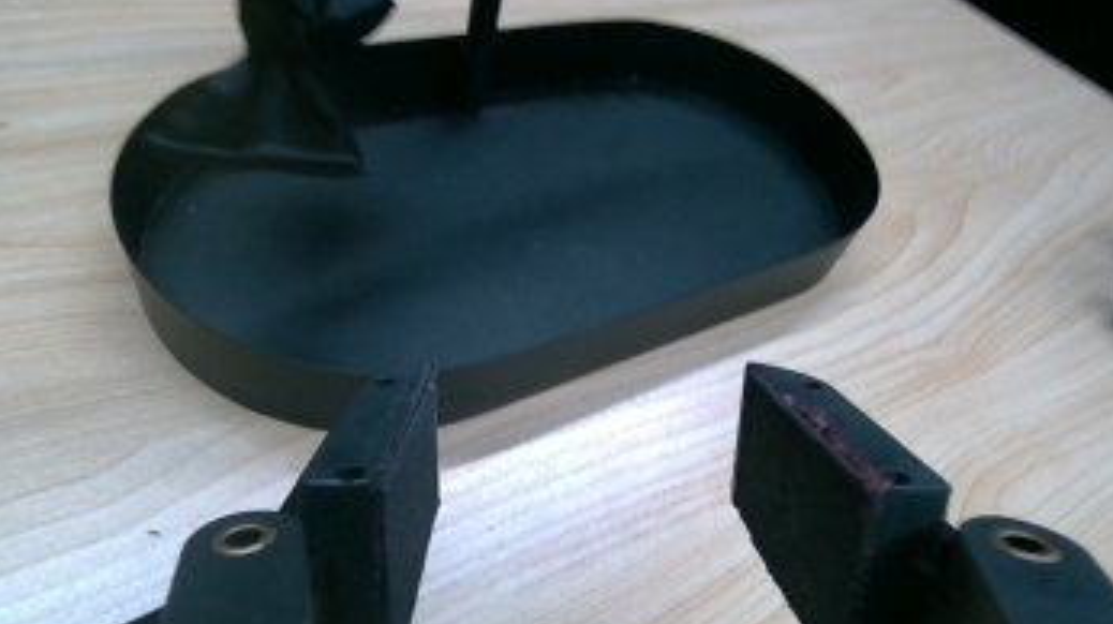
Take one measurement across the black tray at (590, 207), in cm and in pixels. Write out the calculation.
Actual size ~ 29.0 cm
Edge pixels: (138, 269), (874, 171)
Size in the image = sqrt((874 - 138)**2 + (269 - 171)**2) = 742 px
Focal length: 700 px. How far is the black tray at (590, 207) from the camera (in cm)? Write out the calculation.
Depth = focal length * actual size / size in the image = 700 * 29.0 / 742 = 27.4 cm
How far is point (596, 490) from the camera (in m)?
0.21
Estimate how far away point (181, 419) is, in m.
0.19
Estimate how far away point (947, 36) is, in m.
0.48
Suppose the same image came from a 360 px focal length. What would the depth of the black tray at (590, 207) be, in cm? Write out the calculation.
Depth = focal length * actual size / size in the image = 360 * 29.0 / 742 = 14.1 cm
